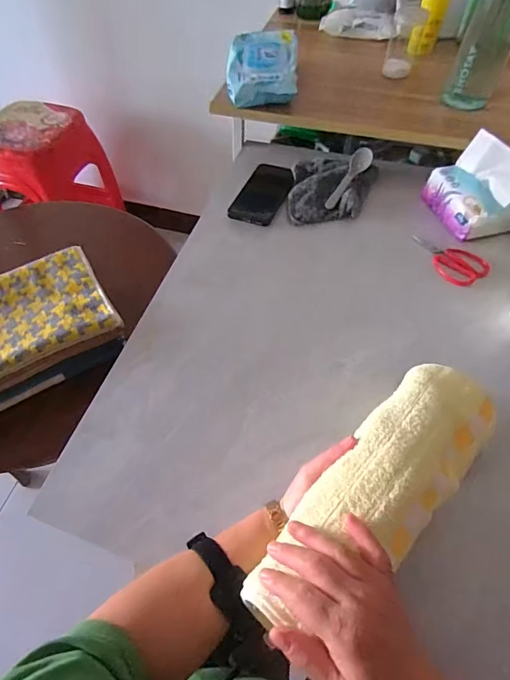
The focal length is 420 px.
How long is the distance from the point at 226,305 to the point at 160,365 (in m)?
0.13

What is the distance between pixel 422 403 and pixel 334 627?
0.23 metres

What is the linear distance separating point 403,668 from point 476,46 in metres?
0.81

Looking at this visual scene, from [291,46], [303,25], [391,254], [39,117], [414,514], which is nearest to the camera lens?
[414,514]

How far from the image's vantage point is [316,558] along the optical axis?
0.31 metres

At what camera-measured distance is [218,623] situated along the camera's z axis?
337mm

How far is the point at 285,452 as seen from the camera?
1.613ft

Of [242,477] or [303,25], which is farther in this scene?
[303,25]

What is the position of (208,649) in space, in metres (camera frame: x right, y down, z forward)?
(-0.040, 0.255, 0.327)

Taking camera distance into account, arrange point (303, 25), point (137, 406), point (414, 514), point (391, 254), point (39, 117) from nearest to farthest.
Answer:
point (414, 514) < point (137, 406) < point (391, 254) < point (303, 25) < point (39, 117)

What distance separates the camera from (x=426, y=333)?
599 millimetres

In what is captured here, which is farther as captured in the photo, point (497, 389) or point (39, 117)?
point (39, 117)

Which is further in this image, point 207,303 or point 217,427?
point 207,303

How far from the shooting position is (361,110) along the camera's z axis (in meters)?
0.83

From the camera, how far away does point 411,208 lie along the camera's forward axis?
29.01 inches

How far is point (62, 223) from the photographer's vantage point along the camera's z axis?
79.0 centimetres

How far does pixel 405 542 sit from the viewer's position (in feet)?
1.18

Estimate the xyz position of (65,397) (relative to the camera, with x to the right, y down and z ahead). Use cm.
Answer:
(-29.1, 8.9, 59.8)

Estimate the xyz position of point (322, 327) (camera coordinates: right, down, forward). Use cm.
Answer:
(8.7, -1.5, 59.6)

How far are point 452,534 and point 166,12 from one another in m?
1.40

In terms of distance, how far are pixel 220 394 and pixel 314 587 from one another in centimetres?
26.4

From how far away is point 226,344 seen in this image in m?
0.56

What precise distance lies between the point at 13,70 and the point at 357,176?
4.255 feet
